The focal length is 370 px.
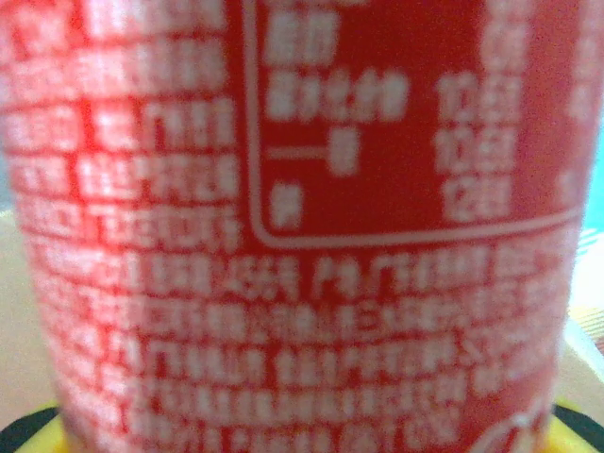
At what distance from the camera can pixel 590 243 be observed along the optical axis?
0.285m

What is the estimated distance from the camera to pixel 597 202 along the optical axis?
26.0 cm

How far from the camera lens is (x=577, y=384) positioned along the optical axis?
0.427 feet

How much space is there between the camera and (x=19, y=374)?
0.163 meters

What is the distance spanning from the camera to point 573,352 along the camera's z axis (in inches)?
5.20

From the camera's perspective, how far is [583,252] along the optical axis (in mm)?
292

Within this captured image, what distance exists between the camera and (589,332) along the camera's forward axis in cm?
36.3
